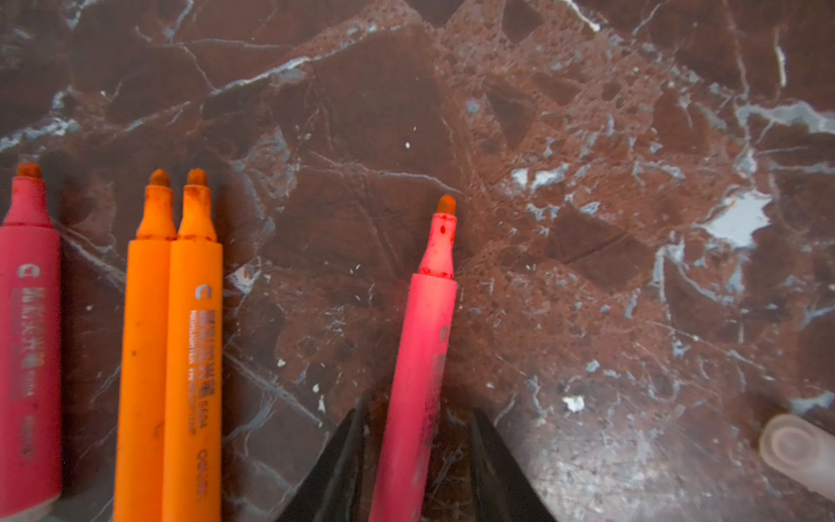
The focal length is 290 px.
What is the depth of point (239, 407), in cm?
10.6
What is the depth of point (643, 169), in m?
0.100
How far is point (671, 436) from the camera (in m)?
0.092
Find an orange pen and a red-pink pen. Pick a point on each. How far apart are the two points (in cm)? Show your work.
Orange pen: at (195, 283), depth: about 9.9 cm
Red-pink pen: at (424, 338), depth: about 8.9 cm
Offset across the image: about 7.9 cm
Depth offset = 9.9 - 8.9 = 1.0 cm
Straight-line distance = sqrt(offset across the image^2 + depth offset^2) = sqrt(7.9^2 + 1.0^2) = 8.0 cm
